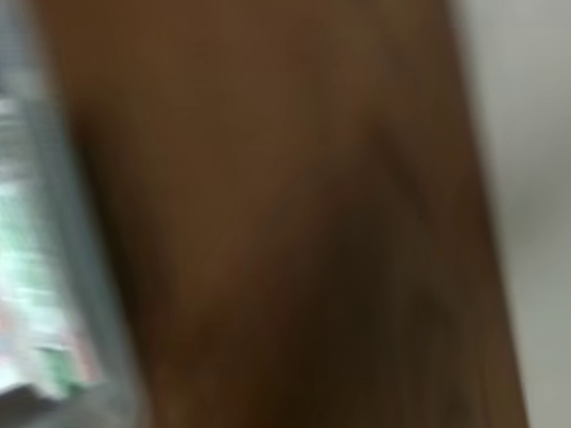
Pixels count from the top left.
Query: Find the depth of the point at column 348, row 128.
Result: About 407 mm.
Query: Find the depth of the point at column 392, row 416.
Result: About 443 mm.
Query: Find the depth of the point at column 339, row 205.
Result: About 407 mm.
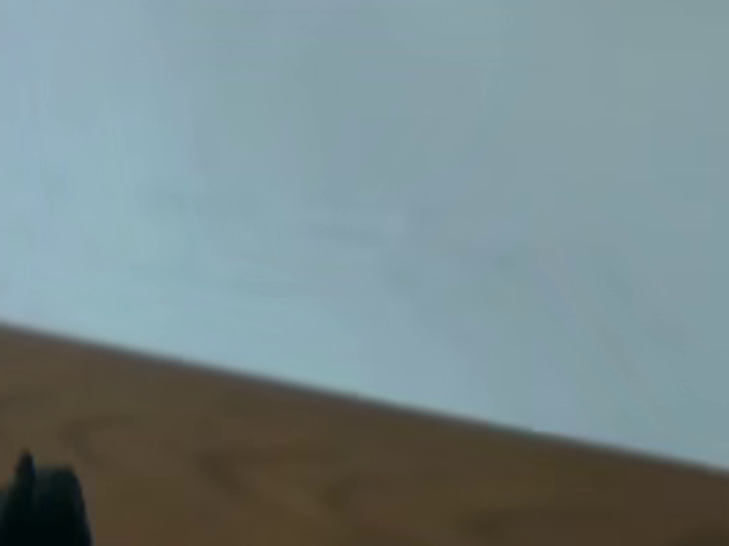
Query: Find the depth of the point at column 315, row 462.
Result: About 655 mm.
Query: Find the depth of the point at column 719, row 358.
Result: About 583 mm.
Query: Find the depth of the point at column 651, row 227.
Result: About 559 mm.
